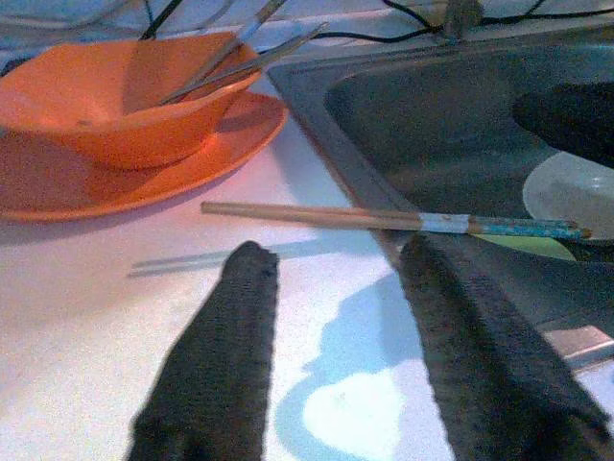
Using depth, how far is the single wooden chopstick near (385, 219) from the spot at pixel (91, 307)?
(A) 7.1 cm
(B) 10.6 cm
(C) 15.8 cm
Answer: C
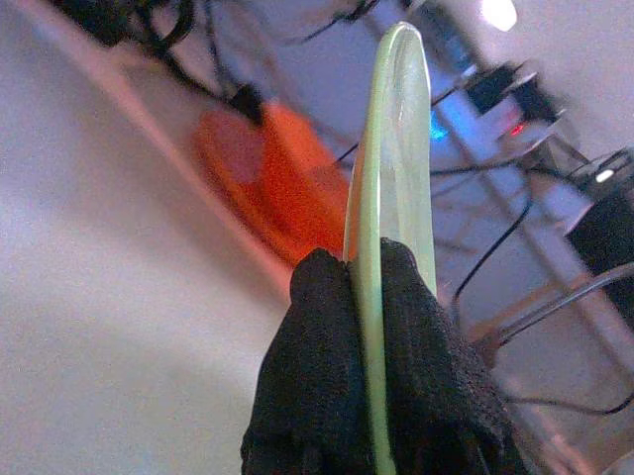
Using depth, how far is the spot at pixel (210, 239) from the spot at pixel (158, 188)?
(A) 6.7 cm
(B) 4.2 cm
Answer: B
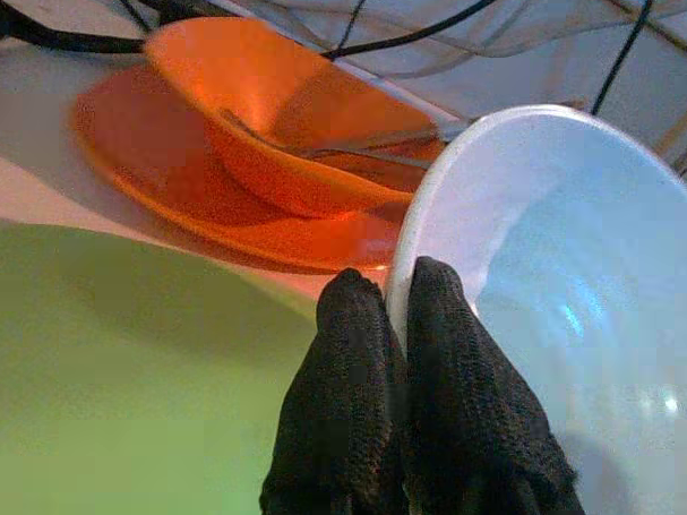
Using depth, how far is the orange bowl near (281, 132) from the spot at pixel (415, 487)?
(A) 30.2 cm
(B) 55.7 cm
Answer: A
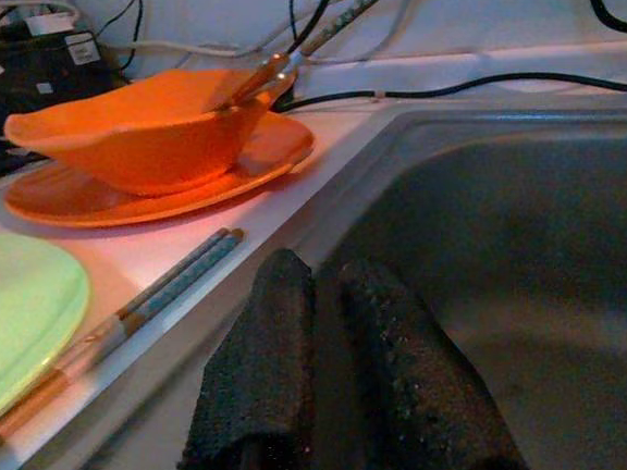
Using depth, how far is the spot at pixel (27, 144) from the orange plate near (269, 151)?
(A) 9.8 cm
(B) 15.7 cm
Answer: B
